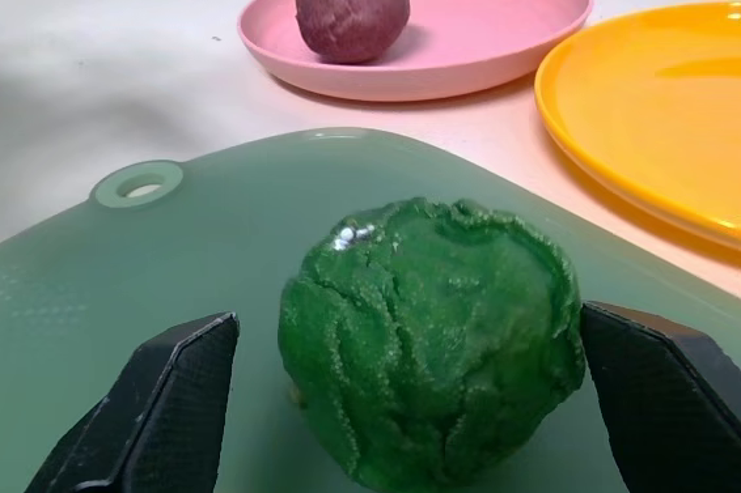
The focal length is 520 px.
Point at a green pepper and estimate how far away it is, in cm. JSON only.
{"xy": [428, 340], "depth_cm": 8.4}
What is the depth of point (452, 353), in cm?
8.3
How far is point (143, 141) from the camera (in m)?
0.243
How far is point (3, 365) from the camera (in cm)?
14.7
